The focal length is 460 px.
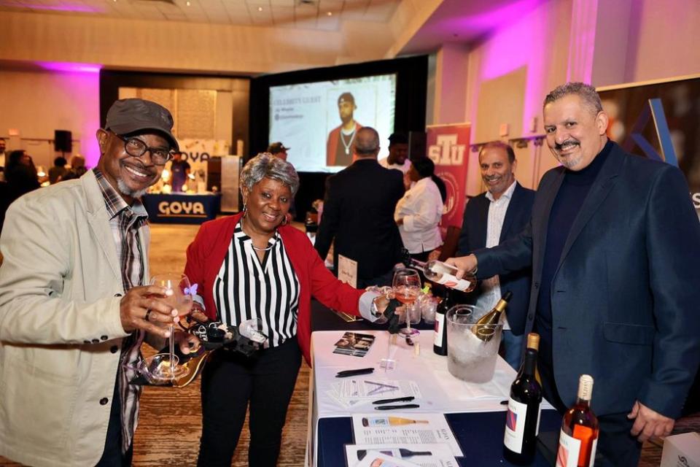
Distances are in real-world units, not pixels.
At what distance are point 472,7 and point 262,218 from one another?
551cm

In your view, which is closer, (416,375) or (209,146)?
(416,375)

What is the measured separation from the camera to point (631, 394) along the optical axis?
1508 mm

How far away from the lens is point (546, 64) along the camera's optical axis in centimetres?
532

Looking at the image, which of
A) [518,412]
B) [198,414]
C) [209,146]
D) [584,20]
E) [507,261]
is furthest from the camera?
[209,146]

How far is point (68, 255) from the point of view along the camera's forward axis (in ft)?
4.06

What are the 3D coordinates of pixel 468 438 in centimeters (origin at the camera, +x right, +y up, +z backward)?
(32, -55, -125)

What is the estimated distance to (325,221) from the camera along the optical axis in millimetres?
3342

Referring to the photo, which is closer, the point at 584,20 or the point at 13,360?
the point at 13,360

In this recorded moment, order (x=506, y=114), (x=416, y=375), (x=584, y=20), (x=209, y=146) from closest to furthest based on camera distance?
1. (x=416, y=375)
2. (x=584, y=20)
3. (x=506, y=114)
4. (x=209, y=146)

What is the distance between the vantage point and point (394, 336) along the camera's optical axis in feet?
6.14

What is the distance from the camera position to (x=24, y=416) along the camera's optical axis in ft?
4.13

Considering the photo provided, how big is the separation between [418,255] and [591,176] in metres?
2.65

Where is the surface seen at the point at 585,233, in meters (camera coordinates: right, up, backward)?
(0.78, 0.00, -1.54)

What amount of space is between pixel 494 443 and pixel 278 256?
108 centimetres

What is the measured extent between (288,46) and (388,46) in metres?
2.59

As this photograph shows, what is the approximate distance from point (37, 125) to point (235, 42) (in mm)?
6364

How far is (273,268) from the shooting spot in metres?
1.90

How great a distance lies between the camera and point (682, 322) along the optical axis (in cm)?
141

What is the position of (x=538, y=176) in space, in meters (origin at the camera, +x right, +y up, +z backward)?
(2.21, 0.67, -5.44)

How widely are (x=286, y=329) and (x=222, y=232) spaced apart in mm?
476

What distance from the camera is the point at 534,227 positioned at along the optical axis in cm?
185

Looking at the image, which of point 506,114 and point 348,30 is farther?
point 348,30
